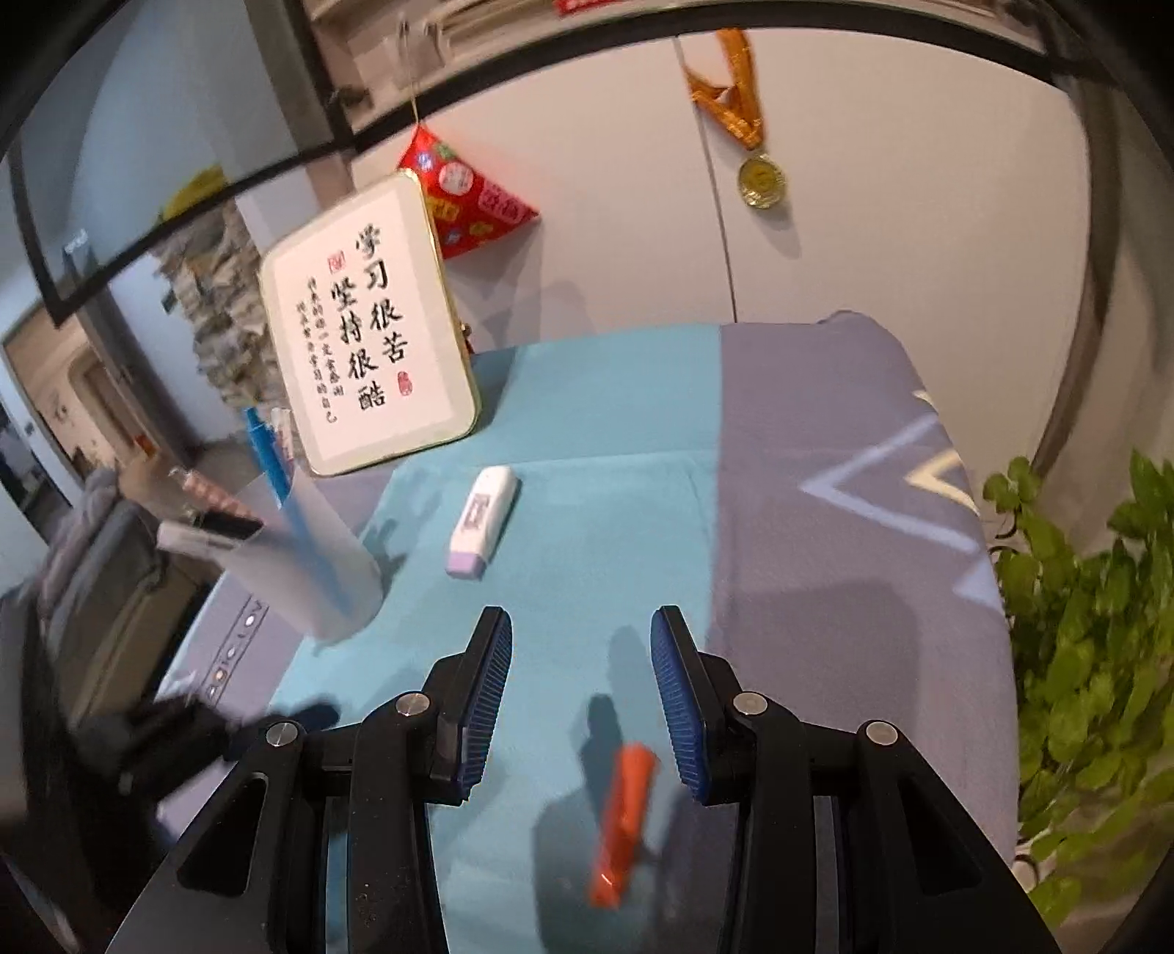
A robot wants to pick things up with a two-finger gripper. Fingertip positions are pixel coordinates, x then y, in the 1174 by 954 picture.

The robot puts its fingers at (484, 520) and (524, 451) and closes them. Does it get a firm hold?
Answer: No

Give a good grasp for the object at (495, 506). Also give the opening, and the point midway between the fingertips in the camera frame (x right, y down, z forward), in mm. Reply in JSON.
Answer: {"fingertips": [[451, 527], [529, 505]], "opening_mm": 54, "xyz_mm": [-59, 9, 278]}

